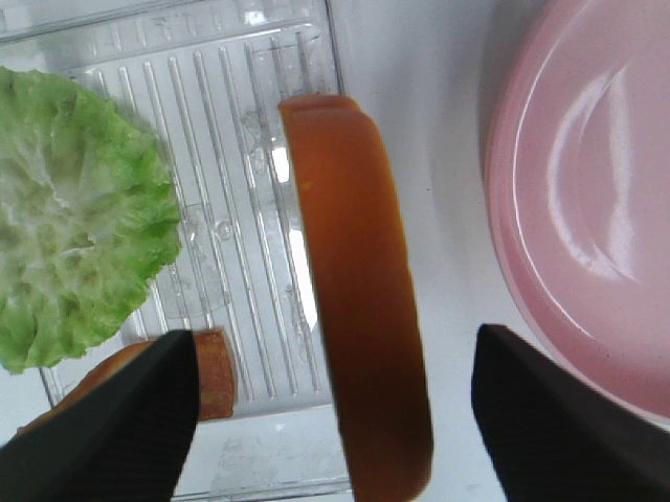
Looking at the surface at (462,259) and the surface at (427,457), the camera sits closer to the surface at (427,457).
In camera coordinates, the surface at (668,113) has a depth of 209 millimeters.
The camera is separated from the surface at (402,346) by 95 millimeters.
